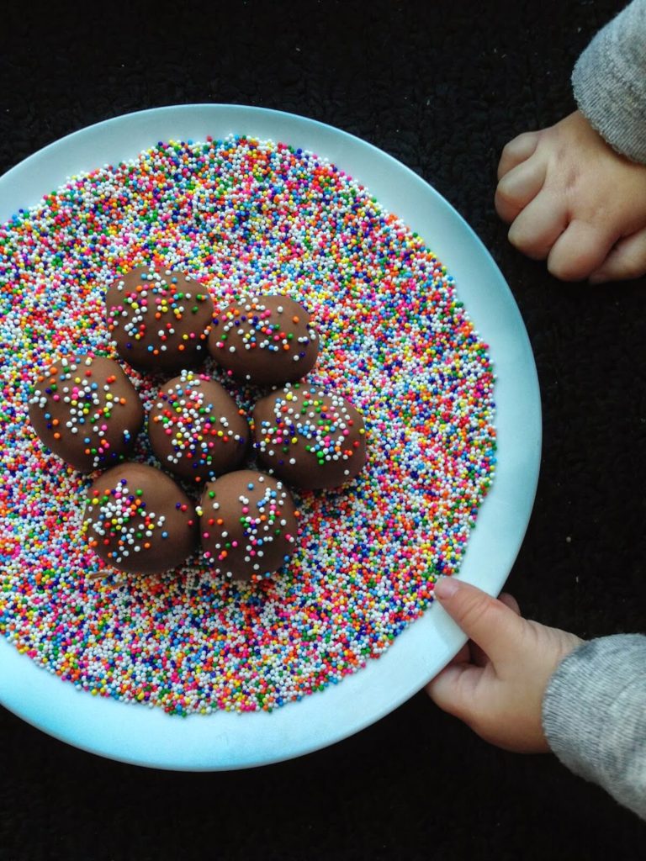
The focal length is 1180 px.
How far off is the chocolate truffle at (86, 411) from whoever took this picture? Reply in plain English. Looking through the camera, the chocolate truffle at (86, 411) is about 33.6cm away.
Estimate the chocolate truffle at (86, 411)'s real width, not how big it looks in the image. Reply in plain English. Width-wise, the chocolate truffle at (86, 411) comes in at 3.0cm.
